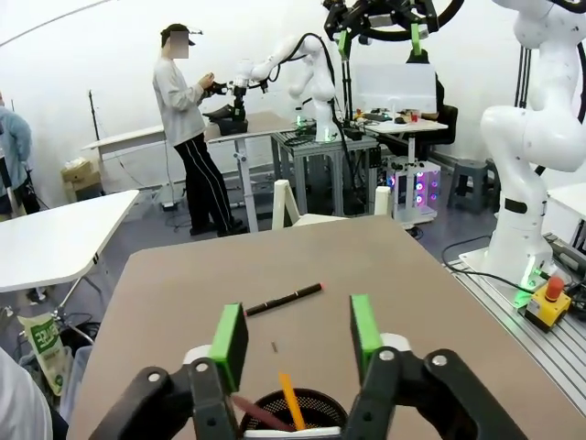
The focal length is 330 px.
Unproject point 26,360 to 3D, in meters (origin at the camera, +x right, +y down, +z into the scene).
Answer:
(-1.374, 0.684, 1.200)

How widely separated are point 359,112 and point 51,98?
11.555ft

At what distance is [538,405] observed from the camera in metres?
0.27

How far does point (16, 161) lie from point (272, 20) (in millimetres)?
2972

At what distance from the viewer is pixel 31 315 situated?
6.245ft

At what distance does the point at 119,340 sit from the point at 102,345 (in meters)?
0.03

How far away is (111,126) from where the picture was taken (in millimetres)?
3374

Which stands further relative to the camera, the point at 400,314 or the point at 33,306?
the point at 33,306

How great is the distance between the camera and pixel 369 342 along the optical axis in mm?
117

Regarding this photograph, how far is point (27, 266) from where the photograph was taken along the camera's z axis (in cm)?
66.2

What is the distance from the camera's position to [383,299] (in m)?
0.50

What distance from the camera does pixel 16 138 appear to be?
5.561ft

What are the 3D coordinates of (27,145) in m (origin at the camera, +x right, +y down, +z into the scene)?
(-1.946, -0.598, 1.818)

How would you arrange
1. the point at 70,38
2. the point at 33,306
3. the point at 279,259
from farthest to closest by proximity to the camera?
the point at 70,38 → the point at 33,306 → the point at 279,259

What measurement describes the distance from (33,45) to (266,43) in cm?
293.6

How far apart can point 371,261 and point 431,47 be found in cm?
360.7

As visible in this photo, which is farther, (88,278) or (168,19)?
(168,19)

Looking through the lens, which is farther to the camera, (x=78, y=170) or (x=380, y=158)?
(x=78, y=170)

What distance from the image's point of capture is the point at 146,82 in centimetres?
326.9

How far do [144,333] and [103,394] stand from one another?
12.6cm

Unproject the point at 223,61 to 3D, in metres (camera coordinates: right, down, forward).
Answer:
(-0.790, -1.856, 3.368)

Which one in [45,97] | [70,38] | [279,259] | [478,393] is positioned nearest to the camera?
[478,393]

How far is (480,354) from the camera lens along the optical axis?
1.205ft
